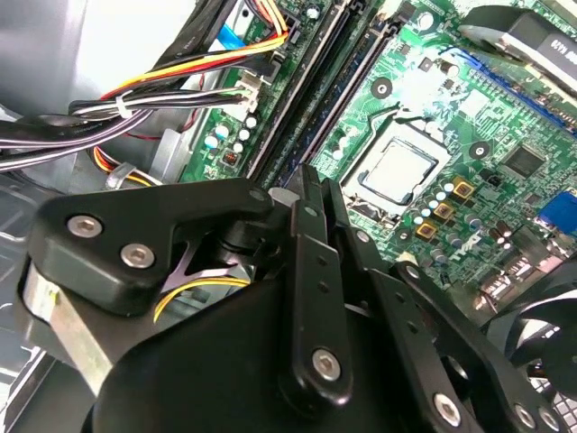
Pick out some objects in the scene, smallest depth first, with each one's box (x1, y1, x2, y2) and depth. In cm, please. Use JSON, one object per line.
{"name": "black cooling fan", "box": [507, 299, 577, 401], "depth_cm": 18.8}
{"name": "green motherboard", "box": [312, 0, 577, 289], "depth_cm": 22.3}

